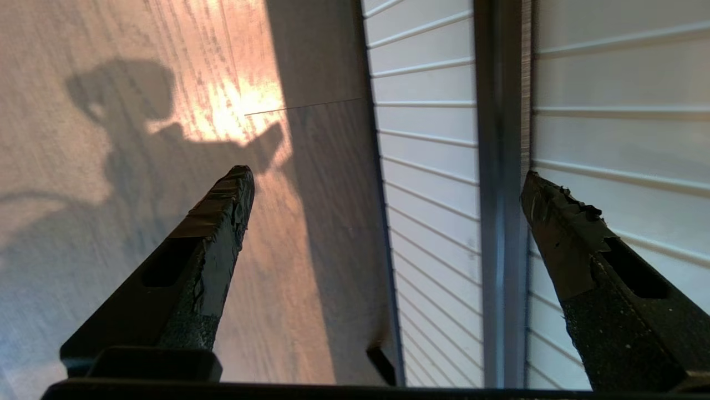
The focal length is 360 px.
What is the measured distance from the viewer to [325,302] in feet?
1.416

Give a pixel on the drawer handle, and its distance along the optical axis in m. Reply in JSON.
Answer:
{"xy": [499, 167], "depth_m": 0.143}

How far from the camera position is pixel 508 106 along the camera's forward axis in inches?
5.30

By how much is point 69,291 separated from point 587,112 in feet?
1.365

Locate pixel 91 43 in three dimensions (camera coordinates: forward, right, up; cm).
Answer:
(28.7, -21.7, 12.8)

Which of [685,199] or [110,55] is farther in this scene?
[110,55]

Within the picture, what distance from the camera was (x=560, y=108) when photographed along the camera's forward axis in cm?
13.1

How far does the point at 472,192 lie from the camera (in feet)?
0.600

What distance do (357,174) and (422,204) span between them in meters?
0.172

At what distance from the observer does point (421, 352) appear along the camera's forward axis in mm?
300

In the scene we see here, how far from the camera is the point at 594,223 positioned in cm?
9.8

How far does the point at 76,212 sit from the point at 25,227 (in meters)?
0.039

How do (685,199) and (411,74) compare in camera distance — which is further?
(411,74)

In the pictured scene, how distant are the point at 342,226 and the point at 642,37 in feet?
1.102

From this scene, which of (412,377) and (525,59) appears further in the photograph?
(412,377)

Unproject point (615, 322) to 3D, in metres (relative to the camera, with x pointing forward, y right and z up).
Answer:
(0.077, 0.056, -0.027)

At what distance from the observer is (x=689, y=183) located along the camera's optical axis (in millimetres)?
101

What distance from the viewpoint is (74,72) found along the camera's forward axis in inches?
11.33
